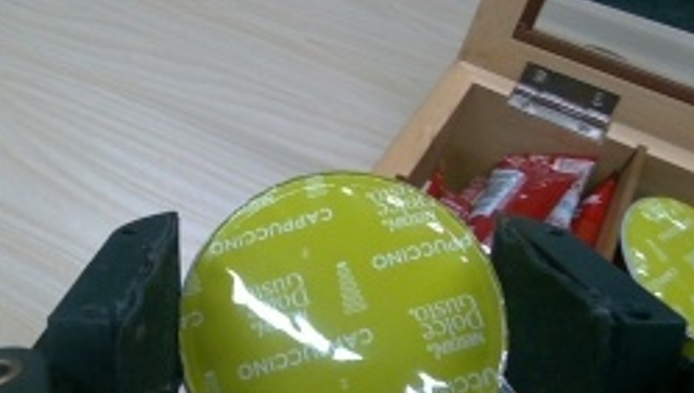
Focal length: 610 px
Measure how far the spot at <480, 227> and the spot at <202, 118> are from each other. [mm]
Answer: 190 millimetres.
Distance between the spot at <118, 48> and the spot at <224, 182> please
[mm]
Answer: 130 millimetres.
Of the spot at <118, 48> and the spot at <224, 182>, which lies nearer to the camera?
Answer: The spot at <224, 182>.
